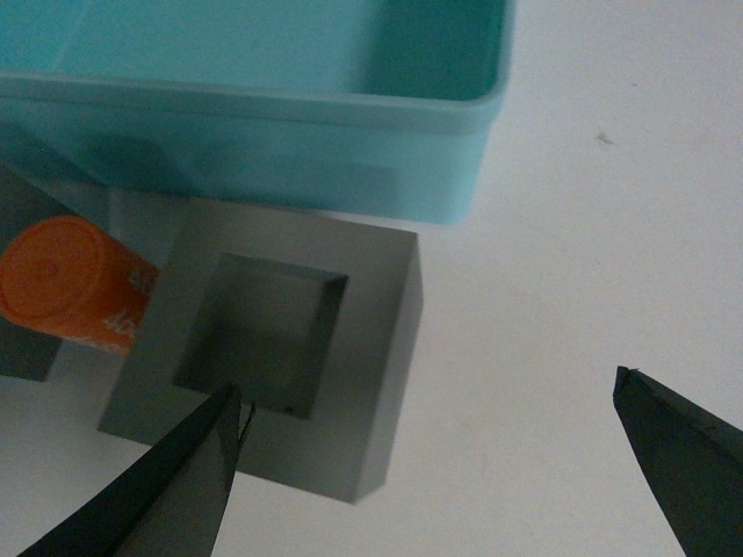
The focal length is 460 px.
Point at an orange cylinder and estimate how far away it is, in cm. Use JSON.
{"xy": [73, 284], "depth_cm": 17.6}
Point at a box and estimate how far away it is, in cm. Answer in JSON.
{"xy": [337, 105], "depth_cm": 16.4}
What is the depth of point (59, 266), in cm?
18.0
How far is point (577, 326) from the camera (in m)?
0.229
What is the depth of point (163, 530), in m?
0.069
